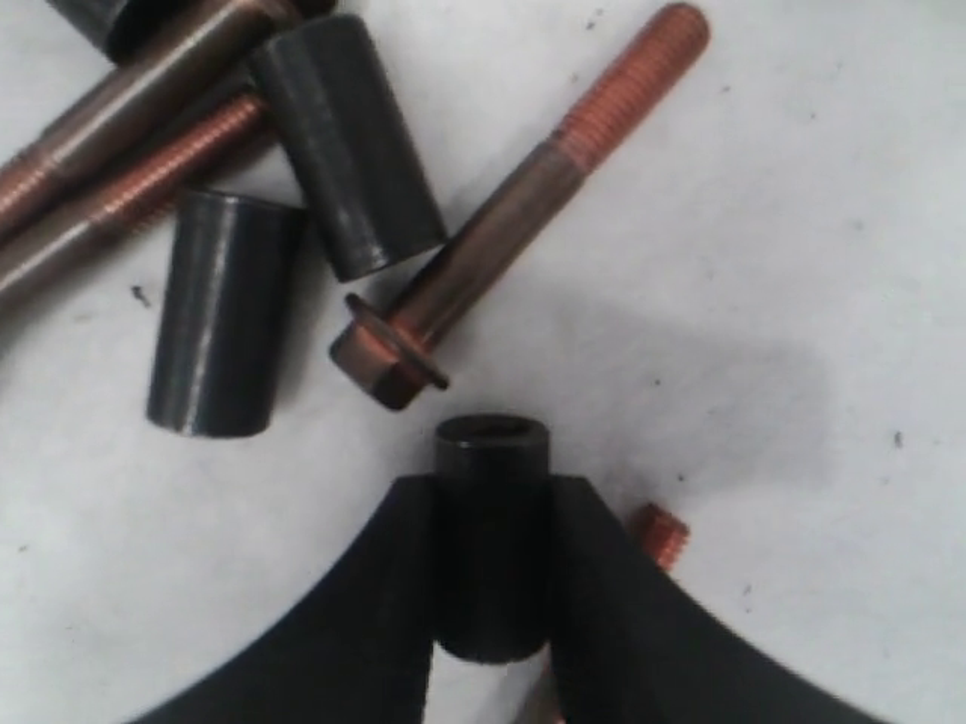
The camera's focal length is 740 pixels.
The black sleeve located at (491, 444) sits 10.4 centimetres from the camera.
The longest visible dimension of the spare sleeve located at (228, 317) is 3.4 centimetres.
The camera sees the white bench cover at a depth of 12.3 centimetres.
